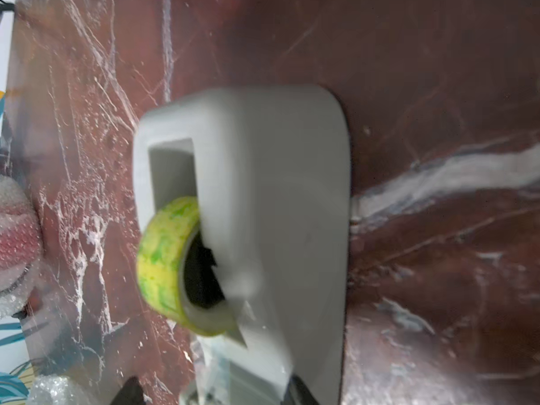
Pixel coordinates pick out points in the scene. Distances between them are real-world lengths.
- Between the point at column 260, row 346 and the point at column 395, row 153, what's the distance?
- Straight line: 2.7 inches.
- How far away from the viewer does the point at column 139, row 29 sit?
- Approximately 6.5 inches.
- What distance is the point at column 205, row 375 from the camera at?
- The depth is 4.4 inches.
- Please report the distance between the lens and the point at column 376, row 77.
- The depth is 3.9 inches.
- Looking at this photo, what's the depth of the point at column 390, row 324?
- 4.2 inches from the camera.
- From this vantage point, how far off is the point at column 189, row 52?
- Roughly 5.6 inches from the viewpoint.
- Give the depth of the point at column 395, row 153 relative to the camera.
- I'd estimate 3.9 inches.
